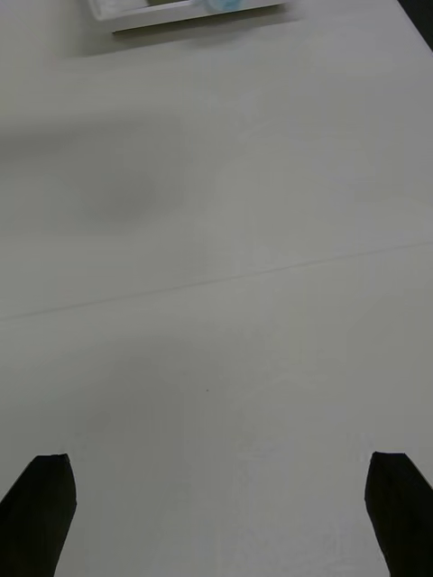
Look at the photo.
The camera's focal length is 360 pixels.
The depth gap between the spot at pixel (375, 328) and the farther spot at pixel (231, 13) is 239 mm.
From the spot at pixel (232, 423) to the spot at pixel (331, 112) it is 436 mm.
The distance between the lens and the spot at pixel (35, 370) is 367 mm.
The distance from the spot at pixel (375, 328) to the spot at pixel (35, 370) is 356 mm.
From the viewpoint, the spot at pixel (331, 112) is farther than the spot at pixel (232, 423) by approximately 161 mm.
